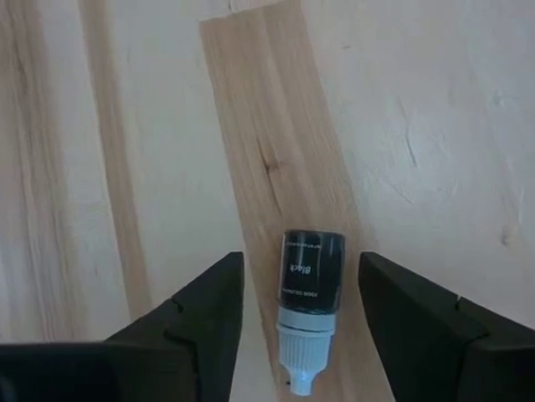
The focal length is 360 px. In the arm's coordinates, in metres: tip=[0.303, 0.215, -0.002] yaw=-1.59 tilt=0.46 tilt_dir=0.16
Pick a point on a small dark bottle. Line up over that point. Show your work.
Small dark bottle: pixel (308, 296)
Spot straight below the gripper: (302, 265)
Offset right in the image ≈ 0.001 m
Offset up in the image ≈ -0.009 m
Image right, in the arm's axes = (cos(yaw), sin(yaw)) = (cos(-1.59), sin(-1.59)) = (-0.019, -1.000)
Image up, in the arm's axes = (-sin(yaw), cos(yaw)) = (1.000, -0.019)
Move = offset right × image right + offset up × image up = 0.001 × (-0.019, -1.000) + (-0.009) × (1.000, -0.019) = (-0.009, -0.001) m
Goal = tip + move = (0.303, 0.215) + (-0.009, -0.001) = (0.294, 0.214) m
Length of the move = √((-0.009)² + (-0.001)²) = 0.009 m
Already lined up (within 0.02 m)? 0.009 < 0.02, so yes
